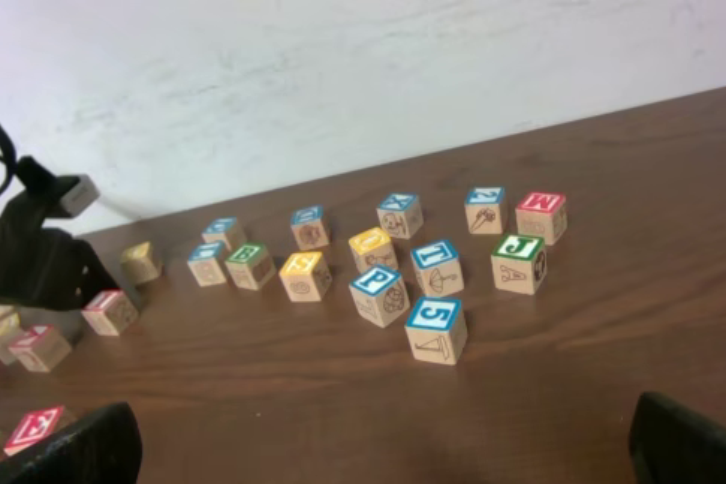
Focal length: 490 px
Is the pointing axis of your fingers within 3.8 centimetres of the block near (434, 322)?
nope
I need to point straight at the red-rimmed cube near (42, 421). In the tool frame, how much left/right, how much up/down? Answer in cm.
It's 22.3 centimetres to the left and 15.6 centimetres down.
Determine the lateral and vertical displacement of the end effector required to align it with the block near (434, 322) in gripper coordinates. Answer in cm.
In the tool frame, pointing the fingers straight at the block near (434, 322) calls for a shift of 3.6 centimetres to the right and 8.6 centimetres down.
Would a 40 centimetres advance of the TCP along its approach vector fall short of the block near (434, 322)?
nope
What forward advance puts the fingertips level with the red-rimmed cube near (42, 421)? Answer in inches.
Roughly 6.9 inches ahead of the tips.
